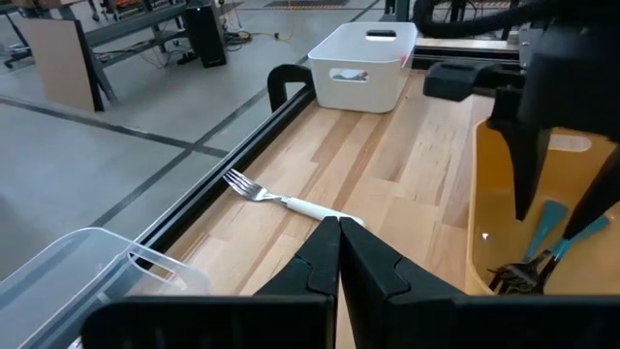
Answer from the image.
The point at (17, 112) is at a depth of 114.2 inches.
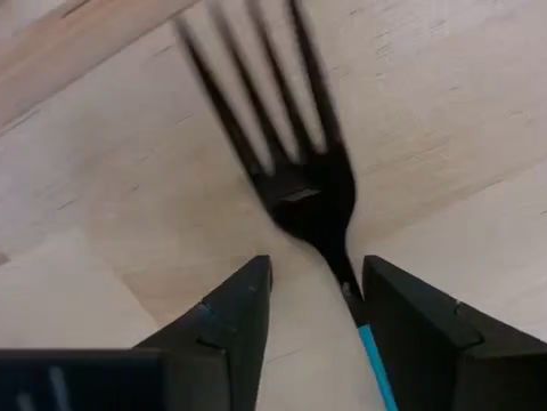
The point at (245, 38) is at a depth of 3.0 inches.
